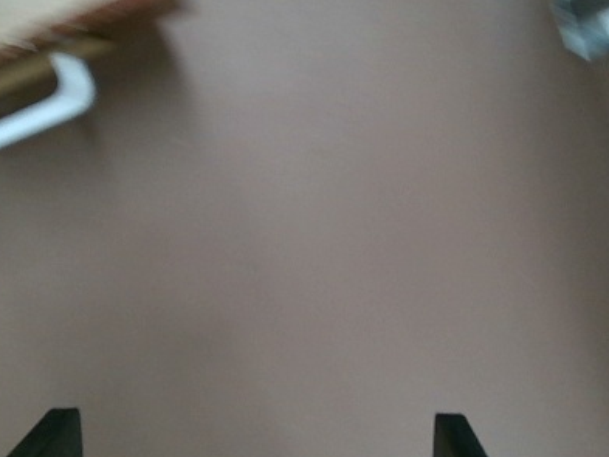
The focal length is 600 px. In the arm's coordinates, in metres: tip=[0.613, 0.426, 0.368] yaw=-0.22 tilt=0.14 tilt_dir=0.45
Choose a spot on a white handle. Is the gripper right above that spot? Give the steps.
White handle: pixel (73, 98)
Where the gripper would land: (240, 266)
Offset right in the picture ≈ -0.104 m
Offset up in the picture ≈ 0.124 m
Picture right, in the arm's axes = (cos(yaw), sin(yaw)) = (cos(-0.22), sin(-0.22)) = (0.976, -0.218)
Picture up, in the arm's axes = (-sin(yaw), cos(yaw)) = (0.218, 0.976)
Move = offset right × picture right + offset up × picture up = -0.104 × (0.976, -0.218) + 0.124 × (0.218, 0.976) = (-0.074, 0.144) m
Target = tip + move = (0.613, 0.426) + (-0.074, 0.144) = (0.539, 0.570) m
Distance to move = √((-0.074)² + 0.144²) = 0.162 m
Lined up (within 0.02 m)? 0.162 ≥ 0.02, so no
